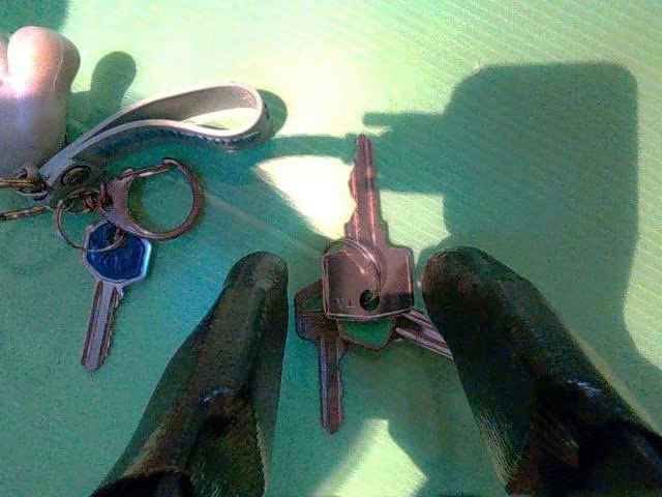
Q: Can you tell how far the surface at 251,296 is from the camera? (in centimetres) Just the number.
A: 8.6
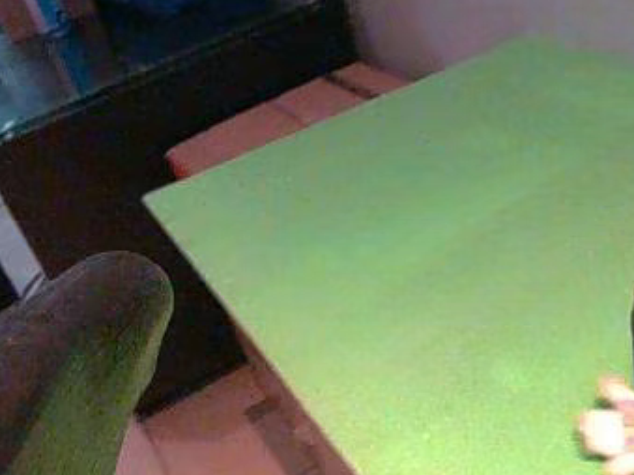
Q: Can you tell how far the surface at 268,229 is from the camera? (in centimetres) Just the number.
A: 59.7
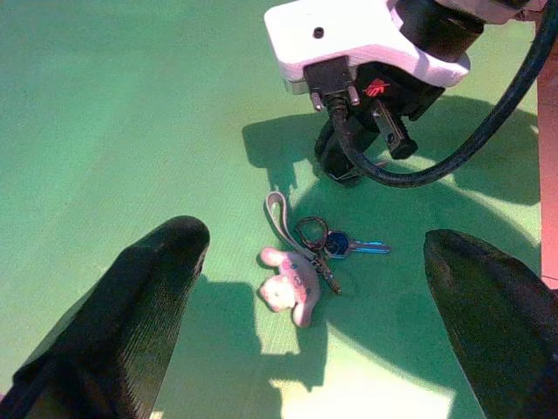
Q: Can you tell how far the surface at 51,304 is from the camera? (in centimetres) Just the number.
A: 23.7
